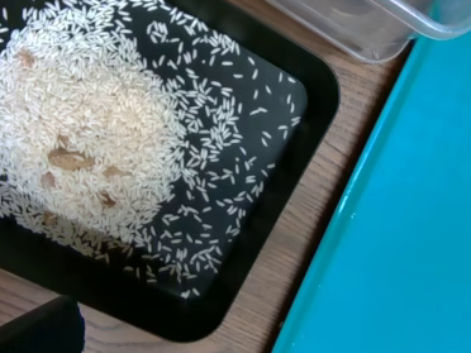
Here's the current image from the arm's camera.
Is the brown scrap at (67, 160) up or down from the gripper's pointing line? Down.
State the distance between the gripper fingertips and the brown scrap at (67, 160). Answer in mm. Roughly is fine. Roughly 208 mm.
